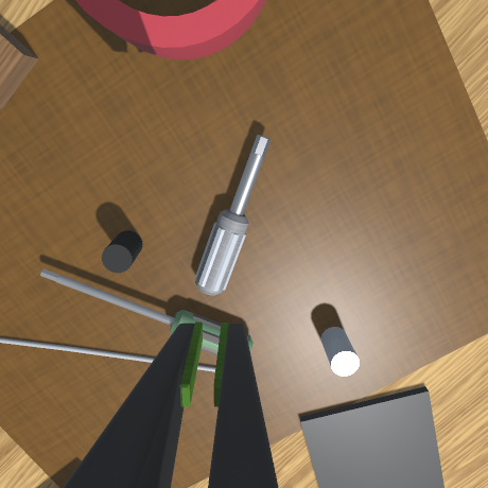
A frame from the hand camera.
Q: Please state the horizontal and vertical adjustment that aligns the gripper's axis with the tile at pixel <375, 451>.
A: Right by 0.102 metres, down by 0.173 metres
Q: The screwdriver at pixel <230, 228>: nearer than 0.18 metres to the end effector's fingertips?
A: Yes
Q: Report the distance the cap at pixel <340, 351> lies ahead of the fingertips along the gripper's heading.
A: About 0.114 metres
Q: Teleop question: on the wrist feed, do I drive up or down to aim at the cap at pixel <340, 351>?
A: Down
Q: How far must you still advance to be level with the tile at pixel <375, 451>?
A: About 0.139 metres
